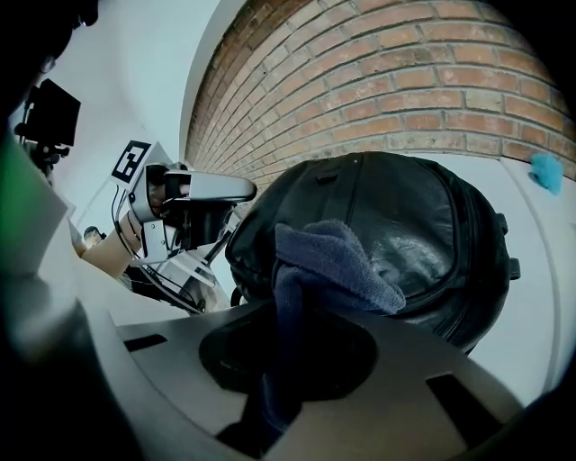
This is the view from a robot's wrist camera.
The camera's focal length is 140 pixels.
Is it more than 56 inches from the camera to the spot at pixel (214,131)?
No
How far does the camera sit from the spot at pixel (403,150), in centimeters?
Around 31.7 centimeters
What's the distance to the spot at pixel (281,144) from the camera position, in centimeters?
Around 59.9 centimeters
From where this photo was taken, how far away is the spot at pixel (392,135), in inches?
Around 12.0 inches
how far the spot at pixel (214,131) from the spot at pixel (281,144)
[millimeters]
Around 613 millimeters
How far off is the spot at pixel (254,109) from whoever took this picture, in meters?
Around 0.499 meters
